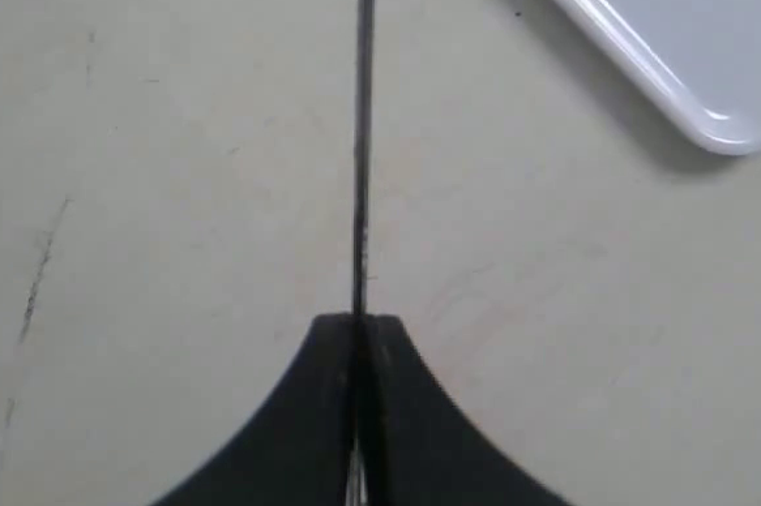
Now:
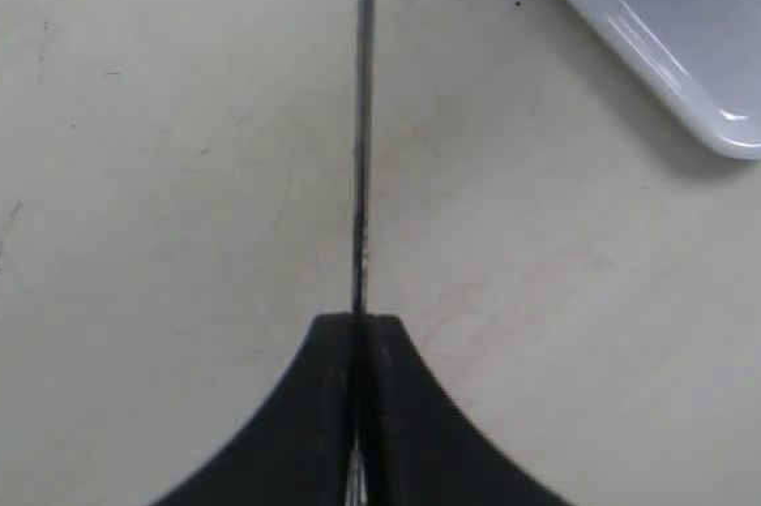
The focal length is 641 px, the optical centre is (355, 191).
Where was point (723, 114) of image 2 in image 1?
[709, 114]
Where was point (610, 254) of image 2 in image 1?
[604, 245]
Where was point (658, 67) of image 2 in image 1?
[647, 71]
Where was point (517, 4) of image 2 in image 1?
[517, 15]
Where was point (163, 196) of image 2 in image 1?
[195, 191]
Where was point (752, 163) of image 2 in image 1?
[738, 160]
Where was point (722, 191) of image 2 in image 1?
[710, 185]
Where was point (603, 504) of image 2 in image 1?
[600, 477]
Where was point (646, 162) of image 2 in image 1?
[638, 159]
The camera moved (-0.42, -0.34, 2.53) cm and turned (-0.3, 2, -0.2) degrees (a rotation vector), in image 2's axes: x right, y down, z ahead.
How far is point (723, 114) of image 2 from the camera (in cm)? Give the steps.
Match in image 1: (709, 114)
Lens distortion: small
Corrected for the turn = (709, 114) rotated by (0.3, -2, 0.2) degrees = (681, 113)
Parallax in x = 681 - 723 = -42 px
Pixels from centre = 681 - 355 = 326 px
Depth = (focal length * move right - pixels from centre * move ahead) / parallax = (641 * (-0.42) - 326 * 2.53) / (-42) = (-269.22 - 824.78) / (-42) = -1094 / (-42) = 26.0 cm
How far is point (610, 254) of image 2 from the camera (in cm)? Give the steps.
Match in image 1: (604, 245)
Lens distortion: small
Corrected for the turn = (604, 245) rotated by (0.3, -2, 0.2) degrees = (578, 242)
Parallax in x = 578 - 610 = -32 px
Pixels from centre = 578 - 355 = 223 px
Depth = (focal length * move right - pixels from centre * move ahead) / parallax = (641 * (-0.42) - 223 * 2.53) / (-32) = (-269.22 - 564.19) / (-32) = -833.41 / (-32) = 26.0 cm
